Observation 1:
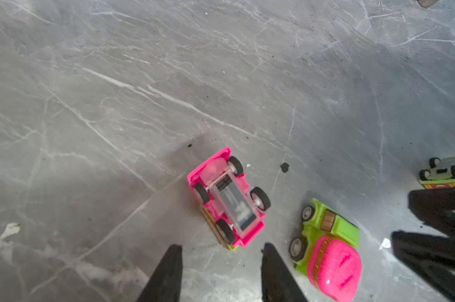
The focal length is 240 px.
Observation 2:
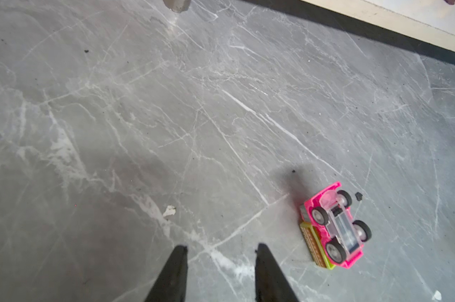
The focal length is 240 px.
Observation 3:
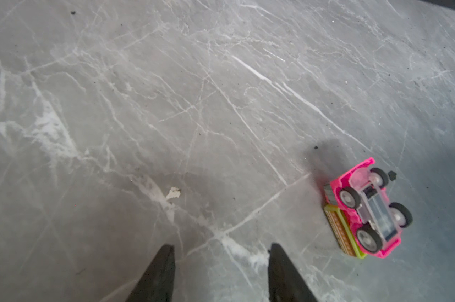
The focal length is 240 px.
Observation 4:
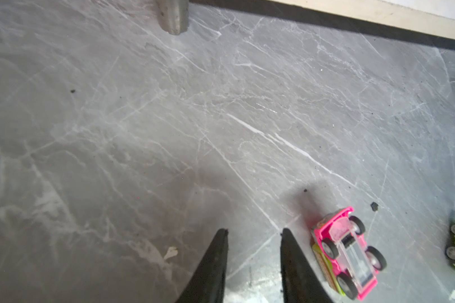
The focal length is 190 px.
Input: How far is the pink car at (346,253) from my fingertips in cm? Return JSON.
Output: {"result_cm": 6.3}
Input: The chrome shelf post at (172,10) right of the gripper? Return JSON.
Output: {"result": false}
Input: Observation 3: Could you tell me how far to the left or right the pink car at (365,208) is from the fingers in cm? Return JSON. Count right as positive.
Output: {"right_cm": 8.0}
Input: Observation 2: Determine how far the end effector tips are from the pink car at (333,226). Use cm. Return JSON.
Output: {"result_cm": 9.6}
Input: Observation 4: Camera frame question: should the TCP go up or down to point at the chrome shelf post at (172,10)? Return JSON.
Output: {"result": "up"}
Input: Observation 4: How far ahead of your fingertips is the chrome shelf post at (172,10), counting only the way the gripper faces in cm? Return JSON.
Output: {"result_cm": 8.8}
